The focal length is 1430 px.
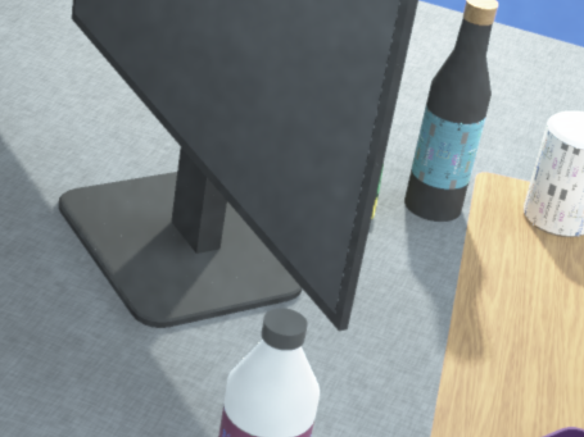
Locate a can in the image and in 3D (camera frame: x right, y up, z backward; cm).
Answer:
(571, 173), at (27.6, 4.4, -142.1)

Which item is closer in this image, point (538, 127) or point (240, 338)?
point (240, 338)

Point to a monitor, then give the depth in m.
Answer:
(247,105), 1.172 m

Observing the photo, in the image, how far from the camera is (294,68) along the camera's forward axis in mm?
1095

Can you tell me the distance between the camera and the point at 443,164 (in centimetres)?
141.8

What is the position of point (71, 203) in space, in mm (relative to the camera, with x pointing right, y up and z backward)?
(-212, 15, -1368)

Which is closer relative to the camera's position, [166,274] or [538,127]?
[166,274]

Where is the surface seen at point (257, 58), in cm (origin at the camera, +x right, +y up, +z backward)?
(-2.8, 12.8, -114.3)

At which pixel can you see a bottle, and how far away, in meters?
[453,119], 1.391 meters

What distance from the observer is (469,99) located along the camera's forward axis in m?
1.380

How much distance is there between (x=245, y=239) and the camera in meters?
1.361

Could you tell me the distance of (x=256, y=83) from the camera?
1.152 meters

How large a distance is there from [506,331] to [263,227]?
0.901 ft

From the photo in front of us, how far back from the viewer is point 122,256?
130.7 cm

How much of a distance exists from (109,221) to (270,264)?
0.521 feet

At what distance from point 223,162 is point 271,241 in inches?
3.69

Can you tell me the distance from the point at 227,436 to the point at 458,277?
0.442 meters

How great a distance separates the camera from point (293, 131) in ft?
3.650

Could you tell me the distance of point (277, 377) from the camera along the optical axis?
965 millimetres
